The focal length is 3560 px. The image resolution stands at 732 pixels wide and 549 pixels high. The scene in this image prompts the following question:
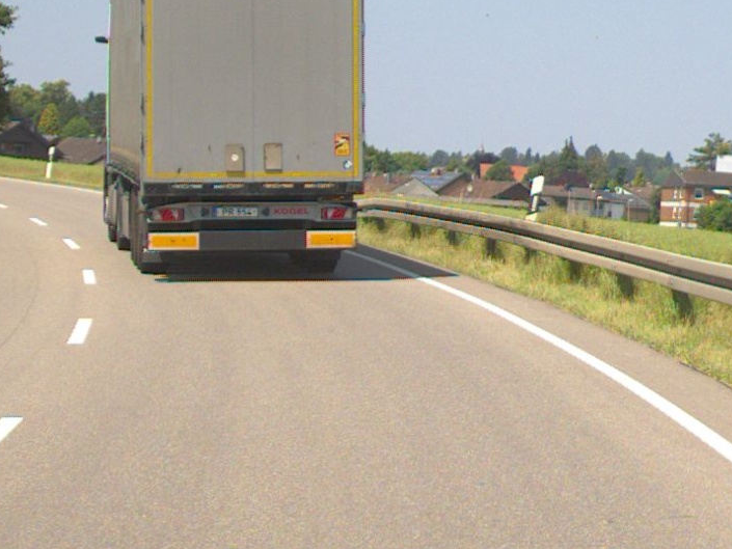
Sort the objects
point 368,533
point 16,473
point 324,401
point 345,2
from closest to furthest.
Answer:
1. point 368,533
2. point 16,473
3. point 324,401
4. point 345,2

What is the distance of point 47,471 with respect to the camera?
57.2 feet

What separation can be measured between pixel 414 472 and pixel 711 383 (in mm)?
6244

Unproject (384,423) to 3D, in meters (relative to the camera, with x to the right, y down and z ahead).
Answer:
(0.11, 0.84, 20.25)

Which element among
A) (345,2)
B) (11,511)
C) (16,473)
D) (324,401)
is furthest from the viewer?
(345,2)

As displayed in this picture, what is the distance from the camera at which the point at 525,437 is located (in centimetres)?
1934

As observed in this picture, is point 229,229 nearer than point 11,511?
No

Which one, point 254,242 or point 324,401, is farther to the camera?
point 254,242

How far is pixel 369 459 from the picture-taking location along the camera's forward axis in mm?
17997

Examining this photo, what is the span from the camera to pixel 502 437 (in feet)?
63.5

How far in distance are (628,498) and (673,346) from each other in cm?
1196

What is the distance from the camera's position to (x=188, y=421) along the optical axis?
66.9 feet

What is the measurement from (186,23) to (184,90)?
31.6 inches

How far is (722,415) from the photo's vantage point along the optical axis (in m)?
20.8

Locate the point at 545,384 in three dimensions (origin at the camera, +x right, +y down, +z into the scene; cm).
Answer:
(118, 72, 2337)

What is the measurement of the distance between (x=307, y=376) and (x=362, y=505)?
8.74 meters

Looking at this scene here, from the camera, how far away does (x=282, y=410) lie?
840 inches

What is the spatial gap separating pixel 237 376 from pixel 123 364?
176 cm

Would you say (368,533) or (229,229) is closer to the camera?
(368,533)

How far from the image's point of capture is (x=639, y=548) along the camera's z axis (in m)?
13.9

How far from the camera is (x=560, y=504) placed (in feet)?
51.2

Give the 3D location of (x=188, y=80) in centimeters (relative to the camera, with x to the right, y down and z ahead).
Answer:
(-196, -212, 3937)

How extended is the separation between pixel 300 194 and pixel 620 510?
28.2 metres
